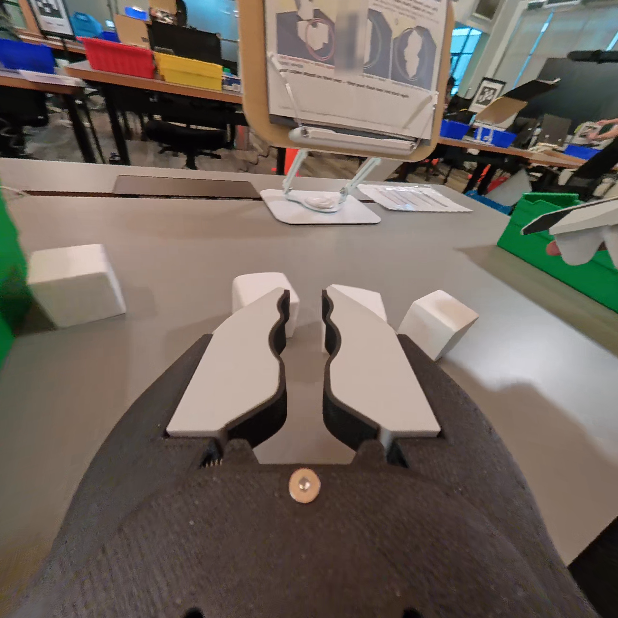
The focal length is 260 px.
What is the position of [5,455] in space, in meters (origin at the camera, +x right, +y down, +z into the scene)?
(-0.180, 0.087, 0.154)

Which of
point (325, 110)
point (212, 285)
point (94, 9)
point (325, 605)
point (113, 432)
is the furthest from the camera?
point (94, 9)

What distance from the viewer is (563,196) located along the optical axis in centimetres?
55.2

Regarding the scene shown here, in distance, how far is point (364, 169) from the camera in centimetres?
50.6

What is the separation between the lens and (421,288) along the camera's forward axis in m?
0.372

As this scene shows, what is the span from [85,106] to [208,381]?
289.4 centimetres

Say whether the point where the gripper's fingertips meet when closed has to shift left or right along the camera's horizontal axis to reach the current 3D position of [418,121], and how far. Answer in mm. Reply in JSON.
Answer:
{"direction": "right", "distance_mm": 181}

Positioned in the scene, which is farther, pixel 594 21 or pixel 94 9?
pixel 594 21

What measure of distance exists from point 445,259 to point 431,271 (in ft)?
0.220

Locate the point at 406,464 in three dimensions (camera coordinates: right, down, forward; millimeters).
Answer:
(22, 35, 58)

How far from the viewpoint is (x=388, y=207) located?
61.4 cm

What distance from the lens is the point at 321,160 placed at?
405.4 cm

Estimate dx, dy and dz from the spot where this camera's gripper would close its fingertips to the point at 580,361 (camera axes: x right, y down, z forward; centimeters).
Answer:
(32.3, 7.2, 16.3)

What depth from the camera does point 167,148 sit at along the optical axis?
1.806m

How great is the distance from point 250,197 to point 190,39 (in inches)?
83.71

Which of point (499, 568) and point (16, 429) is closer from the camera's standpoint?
point (499, 568)

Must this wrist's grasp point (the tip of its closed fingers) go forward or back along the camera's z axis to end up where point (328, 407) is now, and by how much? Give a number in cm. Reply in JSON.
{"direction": "back", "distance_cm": 7.1}

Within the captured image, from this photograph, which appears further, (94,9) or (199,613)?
(94,9)

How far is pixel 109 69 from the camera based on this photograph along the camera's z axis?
1231 mm

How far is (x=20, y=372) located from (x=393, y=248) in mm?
472

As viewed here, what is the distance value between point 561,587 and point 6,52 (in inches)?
85.48

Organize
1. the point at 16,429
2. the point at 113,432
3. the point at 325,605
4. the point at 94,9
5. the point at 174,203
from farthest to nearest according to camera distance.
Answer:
the point at 94,9 → the point at 174,203 → the point at 16,429 → the point at 113,432 → the point at 325,605

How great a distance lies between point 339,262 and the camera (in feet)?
1.281

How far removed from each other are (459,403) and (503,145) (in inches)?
131.33

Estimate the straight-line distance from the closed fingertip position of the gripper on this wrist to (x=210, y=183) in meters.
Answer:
0.519

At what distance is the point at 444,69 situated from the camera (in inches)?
16.58

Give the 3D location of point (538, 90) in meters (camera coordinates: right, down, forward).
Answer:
(1.726, -1.644, 1.952)
